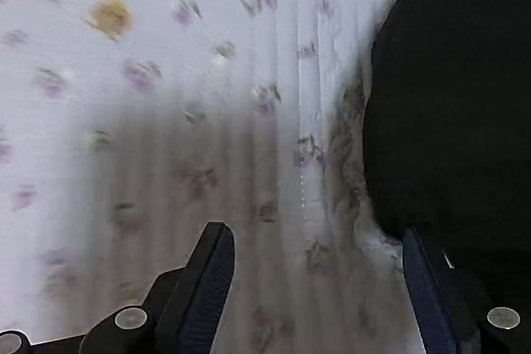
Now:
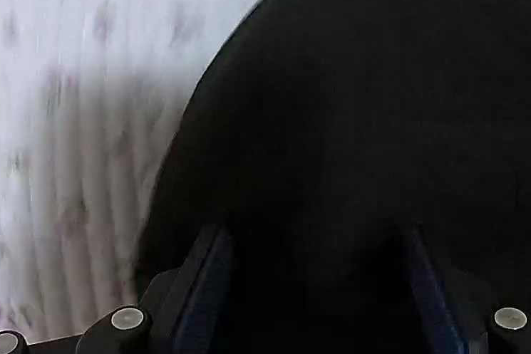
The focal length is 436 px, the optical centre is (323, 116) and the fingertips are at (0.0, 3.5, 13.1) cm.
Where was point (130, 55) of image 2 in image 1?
out of view
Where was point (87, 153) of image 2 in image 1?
[281, 51]
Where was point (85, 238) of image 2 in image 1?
[275, 118]
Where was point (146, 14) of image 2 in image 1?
out of view
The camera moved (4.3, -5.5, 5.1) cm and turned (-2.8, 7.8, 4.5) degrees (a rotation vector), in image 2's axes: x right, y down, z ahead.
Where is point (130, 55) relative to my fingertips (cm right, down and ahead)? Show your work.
Same point in image 1: out of view, so can't triangulate
Estimated depth: about 17.5 cm
Right of the camera: about -8.4 cm
Down from the camera: about -2.6 cm
From the fingertips = (right, down, depth) - fingertips = (-8.4, -2.6, 17.5) - (0.0, 3.5, 13.1) = (-8.4, -6.1, 4.4) cm
Is that point where the fingertips would close? no
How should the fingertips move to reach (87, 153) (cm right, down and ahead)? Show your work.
Same point in image 1: (281, 51)
Lens distortion: too large to triangulate
Estimated depth: about 15.5 cm
Right of the camera: about -9.4 cm
Down from the camera: about 1.5 cm
From the fingertips = (right, down, depth) - fingertips = (-9.4, 1.5, 15.5) - (0.0, 3.5, 13.1) = (-9.4, -2.0, 2.4) cm
Is that point where the fingertips would close? no
